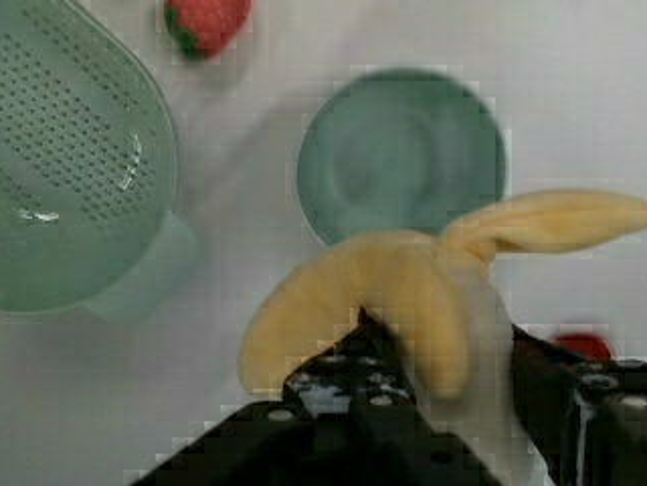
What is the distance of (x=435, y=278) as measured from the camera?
15.3 centimetres

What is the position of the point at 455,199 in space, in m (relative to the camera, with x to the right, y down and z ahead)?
(0.085, -0.028, 0.403)

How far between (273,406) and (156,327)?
0.323 m

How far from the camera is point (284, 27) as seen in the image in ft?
1.431

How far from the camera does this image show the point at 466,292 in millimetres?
153

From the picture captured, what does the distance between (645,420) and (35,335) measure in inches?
15.41

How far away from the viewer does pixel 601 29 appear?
0.430 m

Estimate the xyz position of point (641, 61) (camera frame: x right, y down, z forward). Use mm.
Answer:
(217, -123, 427)

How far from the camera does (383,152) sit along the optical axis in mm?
416

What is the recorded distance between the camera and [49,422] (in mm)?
402

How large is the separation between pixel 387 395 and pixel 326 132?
313 millimetres

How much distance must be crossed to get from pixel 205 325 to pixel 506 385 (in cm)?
28.9

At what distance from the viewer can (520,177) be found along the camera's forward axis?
1.373 ft

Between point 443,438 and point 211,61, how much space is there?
1.272ft

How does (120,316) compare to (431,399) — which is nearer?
(431,399)

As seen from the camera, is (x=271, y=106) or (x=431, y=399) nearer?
(x=431, y=399)

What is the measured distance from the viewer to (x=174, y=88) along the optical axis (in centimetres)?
43.3

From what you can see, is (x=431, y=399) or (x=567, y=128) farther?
(x=567, y=128)

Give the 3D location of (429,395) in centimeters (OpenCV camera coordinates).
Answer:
(2.4, 3.5, 14.5)

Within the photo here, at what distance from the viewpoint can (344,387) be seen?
124mm

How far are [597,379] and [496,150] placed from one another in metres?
0.289
